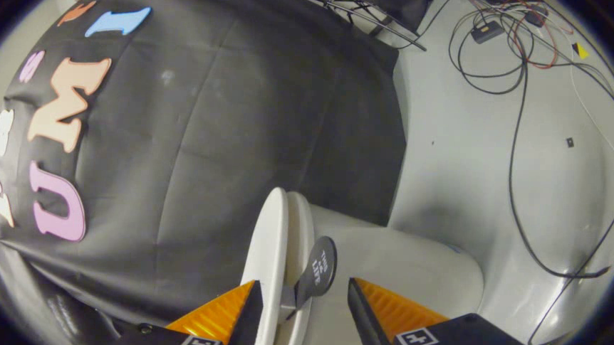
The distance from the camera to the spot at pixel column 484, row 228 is 11 inches.
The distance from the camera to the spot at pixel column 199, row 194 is 20 inches.
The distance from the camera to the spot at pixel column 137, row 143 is 18 inches.
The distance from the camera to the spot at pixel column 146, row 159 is 18 inches.
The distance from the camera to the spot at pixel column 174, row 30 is 17 inches.
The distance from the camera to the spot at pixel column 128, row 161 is 18 inches.
